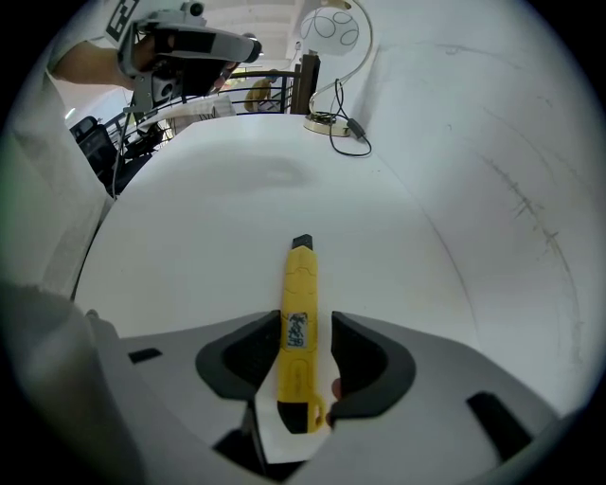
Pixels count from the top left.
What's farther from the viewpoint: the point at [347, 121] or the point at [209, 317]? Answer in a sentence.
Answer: Between the point at [347, 121] and the point at [209, 317], the one lying at greater depth is the point at [347, 121].
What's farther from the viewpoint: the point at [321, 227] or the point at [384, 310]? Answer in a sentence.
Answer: Between the point at [321, 227] and the point at [384, 310], the one lying at greater depth is the point at [321, 227].
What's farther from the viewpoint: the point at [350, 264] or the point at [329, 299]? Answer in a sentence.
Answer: Between the point at [350, 264] and the point at [329, 299], the one lying at greater depth is the point at [350, 264].
